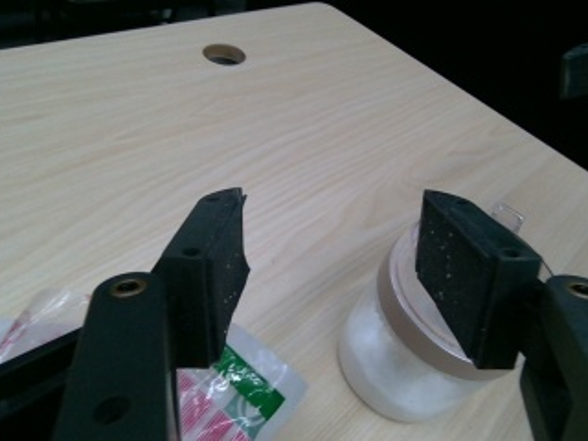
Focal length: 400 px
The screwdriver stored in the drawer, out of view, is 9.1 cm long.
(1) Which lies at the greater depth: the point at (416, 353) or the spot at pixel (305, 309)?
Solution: spot at pixel (305, 309)
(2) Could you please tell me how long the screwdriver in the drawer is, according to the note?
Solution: 9.1 cm long
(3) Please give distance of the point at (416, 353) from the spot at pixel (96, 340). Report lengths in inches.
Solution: 6.1
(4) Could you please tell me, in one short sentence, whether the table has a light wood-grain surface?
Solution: Yes, the table has a light wood-grain surface.
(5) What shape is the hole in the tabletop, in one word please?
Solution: Round
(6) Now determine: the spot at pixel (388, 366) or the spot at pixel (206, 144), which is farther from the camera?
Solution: spot at pixel (206, 144)
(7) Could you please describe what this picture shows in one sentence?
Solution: Two black gripper fingers reach over a light wood-grain table holding a lidded jar with whitish contents and a clear plastic packet with red and green markings.
